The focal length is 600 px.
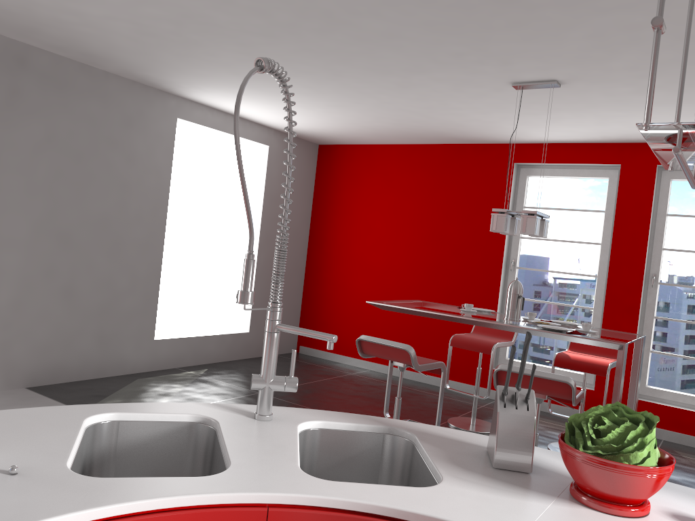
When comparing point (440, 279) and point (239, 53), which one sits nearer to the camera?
point (239, 53)

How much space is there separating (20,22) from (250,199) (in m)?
3.20

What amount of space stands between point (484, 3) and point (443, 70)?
1104 mm

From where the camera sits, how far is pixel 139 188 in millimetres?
5375

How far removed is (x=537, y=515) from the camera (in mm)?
1170

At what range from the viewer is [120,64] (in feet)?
15.5

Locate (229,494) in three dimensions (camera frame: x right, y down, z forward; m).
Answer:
(-0.22, 0.43, 1.11)

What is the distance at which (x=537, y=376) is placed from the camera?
9.71 ft

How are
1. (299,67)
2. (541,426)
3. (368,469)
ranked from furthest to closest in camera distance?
(541,426) → (299,67) → (368,469)

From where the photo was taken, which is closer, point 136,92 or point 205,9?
point 205,9

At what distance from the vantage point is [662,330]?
5393mm

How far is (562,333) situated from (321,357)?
4.15 m

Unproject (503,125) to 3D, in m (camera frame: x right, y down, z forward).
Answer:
(1.39, -1.21, 5.38)

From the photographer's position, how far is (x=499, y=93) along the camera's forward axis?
4.40m

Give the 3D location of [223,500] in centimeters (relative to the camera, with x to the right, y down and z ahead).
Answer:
(-23, 44, 111)

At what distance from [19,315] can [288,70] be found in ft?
9.07

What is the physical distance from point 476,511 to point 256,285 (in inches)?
227

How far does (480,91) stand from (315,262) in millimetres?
3551

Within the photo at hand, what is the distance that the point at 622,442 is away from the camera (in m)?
1.23

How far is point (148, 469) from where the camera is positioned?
5.06 feet

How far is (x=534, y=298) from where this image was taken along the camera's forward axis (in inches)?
238

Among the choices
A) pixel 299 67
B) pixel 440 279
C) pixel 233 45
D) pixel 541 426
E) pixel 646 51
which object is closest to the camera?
pixel 646 51

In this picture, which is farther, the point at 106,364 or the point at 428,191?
the point at 428,191
